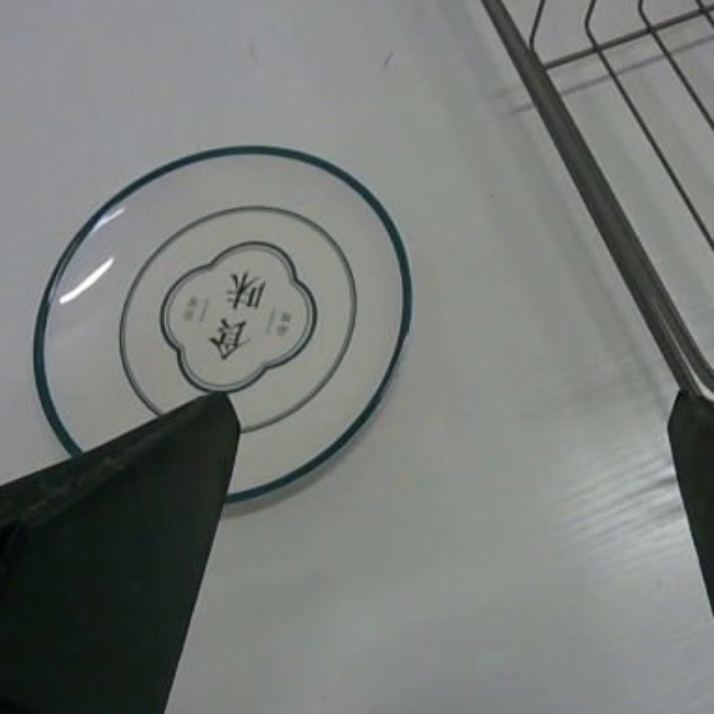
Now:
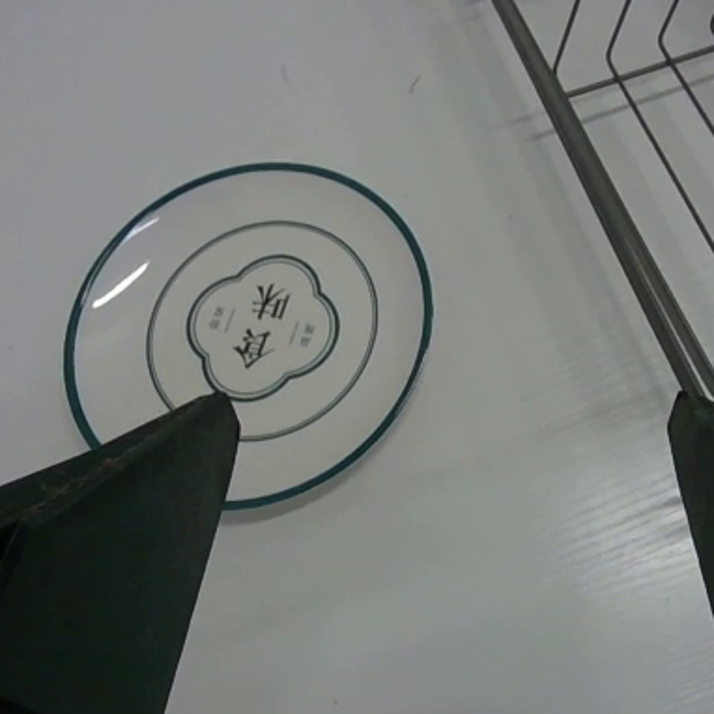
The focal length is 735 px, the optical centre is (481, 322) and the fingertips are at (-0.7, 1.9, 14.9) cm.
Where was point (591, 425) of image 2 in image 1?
[578, 406]
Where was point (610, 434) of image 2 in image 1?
[597, 415]
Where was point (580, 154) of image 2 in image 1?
[559, 128]
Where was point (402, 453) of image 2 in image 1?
[387, 440]
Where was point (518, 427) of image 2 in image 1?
[504, 410]
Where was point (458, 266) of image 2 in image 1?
[438, 246]
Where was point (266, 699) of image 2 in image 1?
[261, 691]
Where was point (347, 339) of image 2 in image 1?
[325, 326]
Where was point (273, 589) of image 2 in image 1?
[264, 582]
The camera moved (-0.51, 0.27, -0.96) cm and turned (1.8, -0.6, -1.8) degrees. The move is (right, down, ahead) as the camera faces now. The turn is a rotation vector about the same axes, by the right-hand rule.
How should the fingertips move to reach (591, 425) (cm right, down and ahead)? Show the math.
Match in image 1: (578, 406)
Lens distortion: small
Corrected for the turn = (578, 406) rotated by (-1.8, 0.6, 1.8) degrees = (583, 433)
Shift in x = 583 - 591 = -8 px, too small to triangulate
Estimated depth ≈ 33.4 cm
Right of the camera = (x - centre x) * depth / focal length = (591 - 481) * 33.4 / 735 = 5.0 cm
Down from the camera = (y - centre y) * depth / focal length = (425 - 322) * 33.4 / 735 = 4.7 cm
Offset = (right, down, depth) - fingertips = (5.0, 4.7, 33.4) - (-0.7, 1.9, 14.9) = (5.7, 2.8, 18.5) cm
Would closing now pinch that exact spot? no
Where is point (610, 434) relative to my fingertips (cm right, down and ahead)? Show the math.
Match in image 1: (597, 415)
Lens distortion: small
Corrected for the turn = (597, 415) rotated by (-1.8, 0.6, 1.8) degrees = (602, 442)
Shift in x = 602 - 610 = -8 px, too small to triangulate
Estimated depth ≈ 33.2 cm
Right of the camera = (x - centre x) * depth / focal length = (610 - 481) * 33.2 / 735 = 5.8 cm
Down from the camera = (y - centre y) * depth / focal length = (434 - 322) * 33.2 / 735 = 5.1 cm
Offset = (right, down, depth) - fingertips = (5.8, 5.1, 33.2) - (-0.7, 1.9, 14.9) = (6.5, 3.2, 18.3) cm
Would closing now pinch that exact spot? no
